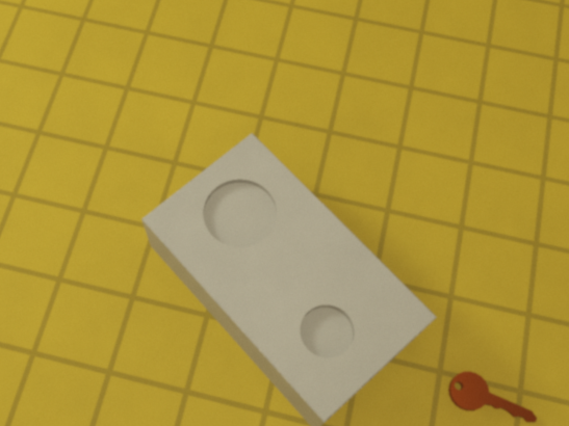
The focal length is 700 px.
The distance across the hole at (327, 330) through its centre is 2.4cm.
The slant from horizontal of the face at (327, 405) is 0°.
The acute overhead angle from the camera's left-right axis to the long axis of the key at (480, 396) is 32°.
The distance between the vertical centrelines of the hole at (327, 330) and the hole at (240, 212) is 6.8cm.
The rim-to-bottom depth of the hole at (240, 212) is 0.4cm.
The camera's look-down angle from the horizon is 67°.
